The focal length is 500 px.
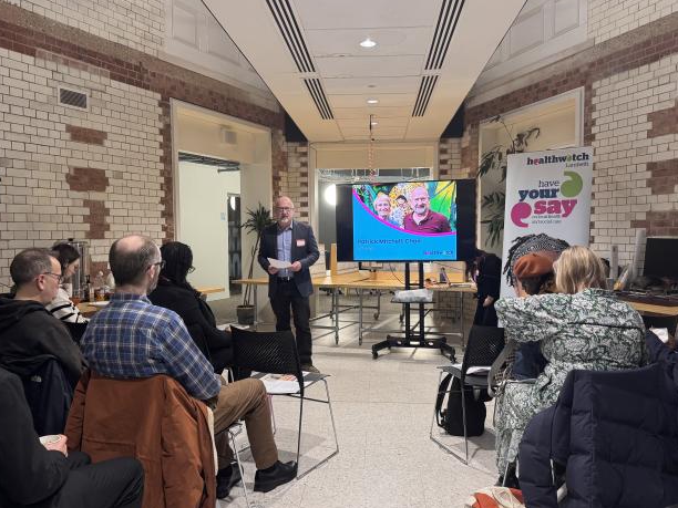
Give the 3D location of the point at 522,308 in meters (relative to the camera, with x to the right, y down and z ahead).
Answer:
(0.73, 0.22, 2.00)

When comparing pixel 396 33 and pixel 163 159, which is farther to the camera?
pixel 163 159

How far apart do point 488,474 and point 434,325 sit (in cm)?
459

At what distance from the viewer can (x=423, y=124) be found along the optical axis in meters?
7.42

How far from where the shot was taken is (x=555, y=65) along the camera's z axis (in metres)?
6.02

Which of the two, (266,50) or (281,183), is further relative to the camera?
(281,183)

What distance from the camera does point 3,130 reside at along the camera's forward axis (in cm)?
459

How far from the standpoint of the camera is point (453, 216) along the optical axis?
5484 millimetres

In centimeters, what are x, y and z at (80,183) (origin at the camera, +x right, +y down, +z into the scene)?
(-271, -74, 525)

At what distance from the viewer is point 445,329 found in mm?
7184

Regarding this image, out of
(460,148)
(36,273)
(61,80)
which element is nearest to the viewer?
(36,273)

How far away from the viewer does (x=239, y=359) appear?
2995mm

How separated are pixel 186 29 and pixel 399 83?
2.93 m

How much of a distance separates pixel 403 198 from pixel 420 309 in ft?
4.15

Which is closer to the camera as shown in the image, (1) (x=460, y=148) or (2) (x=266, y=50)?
(2) (x=266, y=50)

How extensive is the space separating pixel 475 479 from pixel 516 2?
3230mm

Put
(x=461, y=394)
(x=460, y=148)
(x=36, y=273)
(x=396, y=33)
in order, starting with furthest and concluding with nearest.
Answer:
(x=460, y=148)
(x=396, y=33)
(x=461, y=394)
(x=36, y=273)

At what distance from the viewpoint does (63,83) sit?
199 inches

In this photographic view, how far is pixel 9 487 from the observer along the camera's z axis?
125cm

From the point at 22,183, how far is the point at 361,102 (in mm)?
3804

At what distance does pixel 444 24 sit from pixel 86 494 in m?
3.92

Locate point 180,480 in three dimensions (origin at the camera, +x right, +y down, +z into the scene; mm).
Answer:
(-551, 788, 1734)

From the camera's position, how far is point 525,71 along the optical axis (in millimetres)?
6445
